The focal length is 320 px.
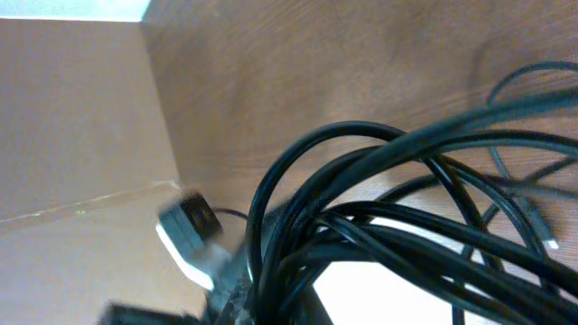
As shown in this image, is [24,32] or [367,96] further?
[24,32]

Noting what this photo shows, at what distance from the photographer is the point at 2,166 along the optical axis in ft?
2.063

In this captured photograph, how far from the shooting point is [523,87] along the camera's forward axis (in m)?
0.221

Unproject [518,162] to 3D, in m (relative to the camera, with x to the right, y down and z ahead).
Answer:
(0.166, 0.000, 0.234)

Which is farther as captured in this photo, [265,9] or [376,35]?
[265,9]

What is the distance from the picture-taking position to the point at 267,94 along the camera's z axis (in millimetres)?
453

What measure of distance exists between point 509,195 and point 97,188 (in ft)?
2.521

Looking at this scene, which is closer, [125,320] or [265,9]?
[125,320]

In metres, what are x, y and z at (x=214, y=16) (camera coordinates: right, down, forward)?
(-0.123, -0.240, 0.523)

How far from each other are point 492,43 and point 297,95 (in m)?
0.219

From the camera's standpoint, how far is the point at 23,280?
2.046 feet

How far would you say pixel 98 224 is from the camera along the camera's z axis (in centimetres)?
70.9

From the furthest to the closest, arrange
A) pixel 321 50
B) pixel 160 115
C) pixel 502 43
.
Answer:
1. pixel 160 115
2. pixel 321 50
3. pixel 502 43

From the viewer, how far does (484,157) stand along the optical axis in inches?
9.83

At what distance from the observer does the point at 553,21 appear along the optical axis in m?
0.202

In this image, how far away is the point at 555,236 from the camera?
0.739 feet

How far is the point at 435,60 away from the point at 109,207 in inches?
28.75

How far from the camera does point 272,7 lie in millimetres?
406

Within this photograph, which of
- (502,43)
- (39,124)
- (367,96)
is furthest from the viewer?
(39,124)

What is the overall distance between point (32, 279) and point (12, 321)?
0.081 metres

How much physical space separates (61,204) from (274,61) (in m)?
0.580

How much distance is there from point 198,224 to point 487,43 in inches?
10.14

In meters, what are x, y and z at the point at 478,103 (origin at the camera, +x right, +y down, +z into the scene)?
(0.144, -0.044, 0.245)
